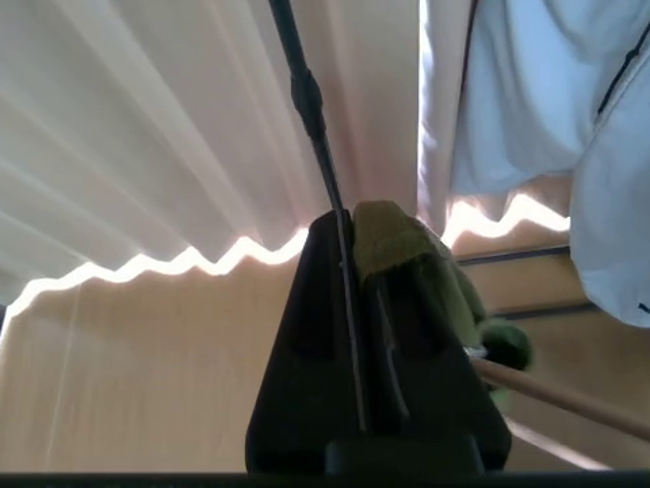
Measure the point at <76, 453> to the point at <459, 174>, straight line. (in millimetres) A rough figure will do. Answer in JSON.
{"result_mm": 1300}

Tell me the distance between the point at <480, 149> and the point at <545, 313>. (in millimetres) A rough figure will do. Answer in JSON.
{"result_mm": 502}

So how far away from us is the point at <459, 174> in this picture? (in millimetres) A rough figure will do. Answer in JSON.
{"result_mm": 1002}

